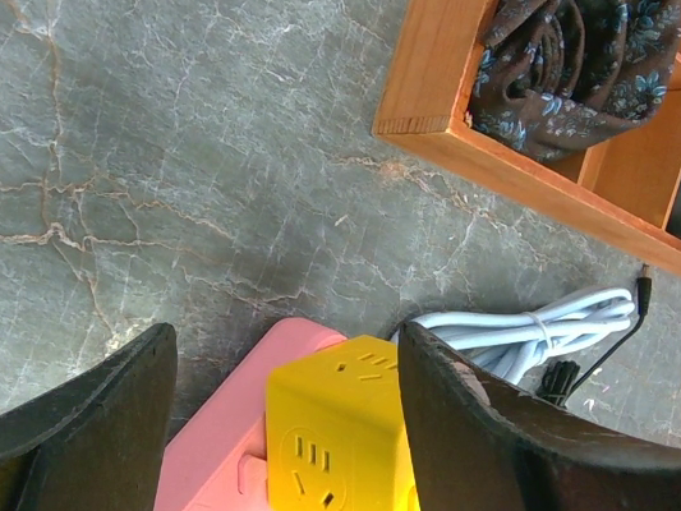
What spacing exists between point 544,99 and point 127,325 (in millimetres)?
191

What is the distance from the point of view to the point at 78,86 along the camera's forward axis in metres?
0.18

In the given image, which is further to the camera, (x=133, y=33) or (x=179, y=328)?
(x=179, y=328)

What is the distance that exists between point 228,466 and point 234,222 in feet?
0.31

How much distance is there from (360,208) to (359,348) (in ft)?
0.24

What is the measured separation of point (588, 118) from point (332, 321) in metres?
0.14

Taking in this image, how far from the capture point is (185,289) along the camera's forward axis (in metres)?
0.22

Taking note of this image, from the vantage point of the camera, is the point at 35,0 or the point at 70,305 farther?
the point at 70,305

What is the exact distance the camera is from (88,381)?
0.328 ft

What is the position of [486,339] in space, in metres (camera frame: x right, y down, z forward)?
(0.073, 0.043, 0.286)

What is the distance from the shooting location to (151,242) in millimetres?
205

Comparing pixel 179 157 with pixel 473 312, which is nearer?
pixel 179 157

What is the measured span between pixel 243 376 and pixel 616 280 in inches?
11.11

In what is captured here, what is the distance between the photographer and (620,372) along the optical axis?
1.352 ft

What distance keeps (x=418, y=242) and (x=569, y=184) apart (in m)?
0.07

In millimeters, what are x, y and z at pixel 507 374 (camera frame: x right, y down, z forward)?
(85, 61, 289)

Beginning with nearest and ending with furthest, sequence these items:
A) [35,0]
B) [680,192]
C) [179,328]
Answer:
[35,0], [179,328], [680,192]

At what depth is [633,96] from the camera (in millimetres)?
253

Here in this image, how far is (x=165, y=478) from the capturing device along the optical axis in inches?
7.66

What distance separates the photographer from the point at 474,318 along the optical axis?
288mm

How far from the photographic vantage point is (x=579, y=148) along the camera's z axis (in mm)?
255

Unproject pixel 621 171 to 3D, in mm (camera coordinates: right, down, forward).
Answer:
(164, -49, 340)

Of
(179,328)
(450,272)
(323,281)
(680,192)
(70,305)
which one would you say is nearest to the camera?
(70,305)
